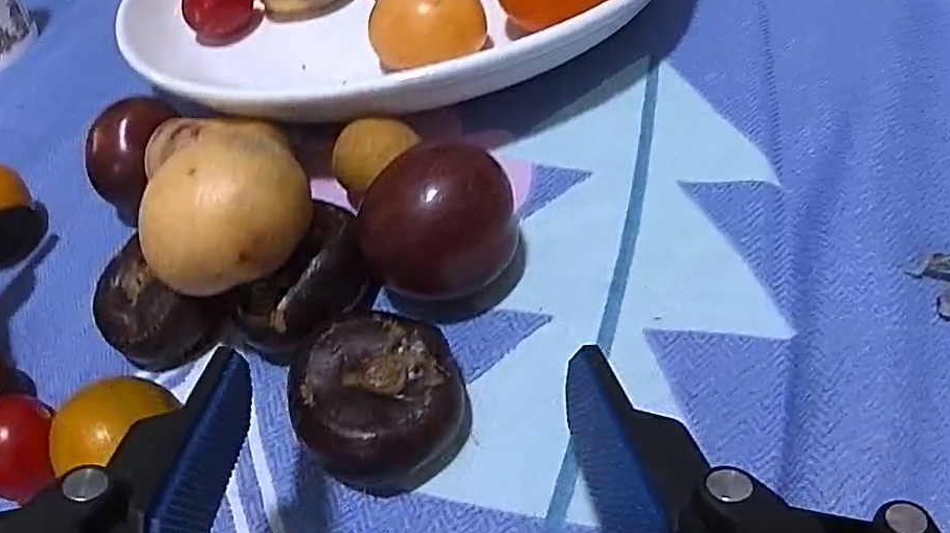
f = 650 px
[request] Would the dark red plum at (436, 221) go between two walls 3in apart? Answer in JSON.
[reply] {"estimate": true}
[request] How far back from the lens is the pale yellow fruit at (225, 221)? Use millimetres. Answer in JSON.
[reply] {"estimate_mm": 140}
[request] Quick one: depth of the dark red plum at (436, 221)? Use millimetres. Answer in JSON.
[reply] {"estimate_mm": 146}
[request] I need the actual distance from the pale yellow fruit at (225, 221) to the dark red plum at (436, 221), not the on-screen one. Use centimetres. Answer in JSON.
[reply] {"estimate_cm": 4.8}
